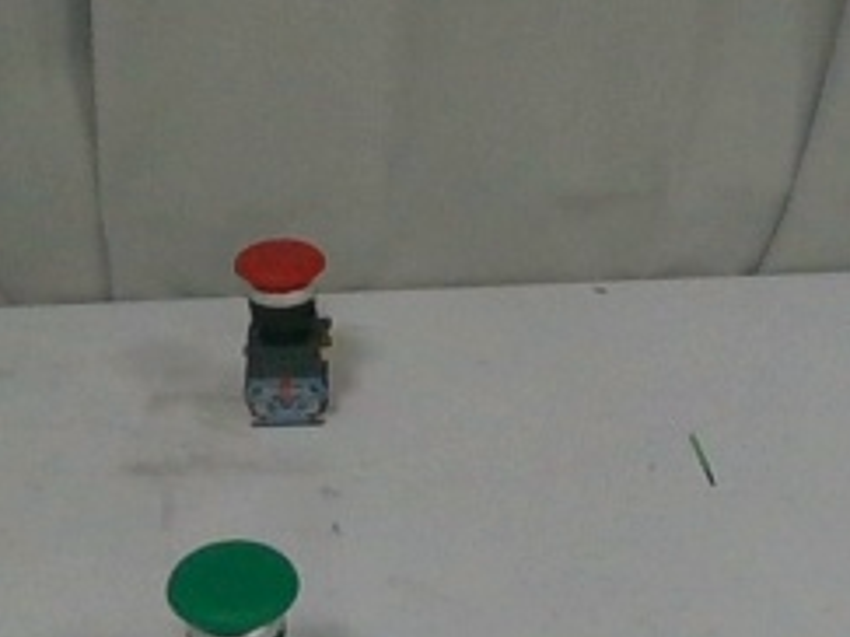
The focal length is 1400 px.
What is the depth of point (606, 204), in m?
0.69
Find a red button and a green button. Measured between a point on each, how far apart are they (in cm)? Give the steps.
Red button: at (281, 264), depth ≈ 58.3 cm
Green button: at (229, 586), depth ≈ 40.2 cm
Difference in the image plane ≈ 10.8 cm
Depth difference = 58.3 - 40.2 = 18.1 cm
Total distance = √(difference in the image plane² + depth difference²) = √(10.8² + 18.1²) = 21.1 cm
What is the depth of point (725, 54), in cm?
64.1
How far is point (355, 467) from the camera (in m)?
0.59
